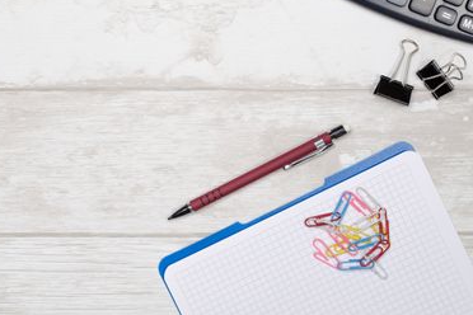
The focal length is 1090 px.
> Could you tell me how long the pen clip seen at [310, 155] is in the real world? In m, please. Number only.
0.038
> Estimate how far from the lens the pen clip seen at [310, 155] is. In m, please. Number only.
0.775
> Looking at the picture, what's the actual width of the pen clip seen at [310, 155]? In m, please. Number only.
0.004
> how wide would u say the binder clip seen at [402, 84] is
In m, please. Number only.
0.024
